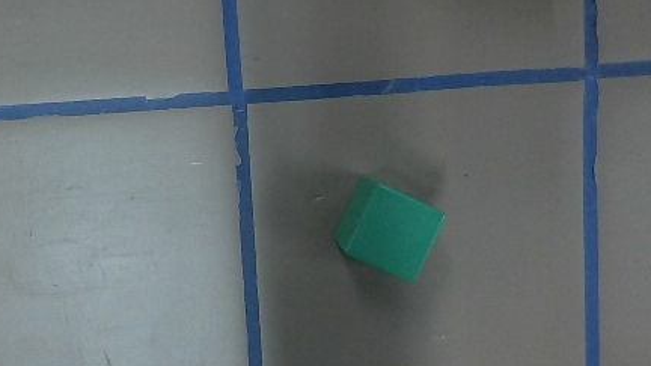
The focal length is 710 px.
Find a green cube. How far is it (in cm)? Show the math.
Pixel: (389, 231)
Edge pixels: (346, 211), (430, 250)
Apparent span = √((430 - 346)² + (250 - 211)²) = 93 px
Actual span ≈ 5.9 cm
Distance from the camera = focal length × actual span / apparent span = 710 × 5.9 / 93 = 45.0 cm
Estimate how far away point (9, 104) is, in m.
0.47
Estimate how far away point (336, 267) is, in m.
0.49
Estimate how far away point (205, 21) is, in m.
0.46
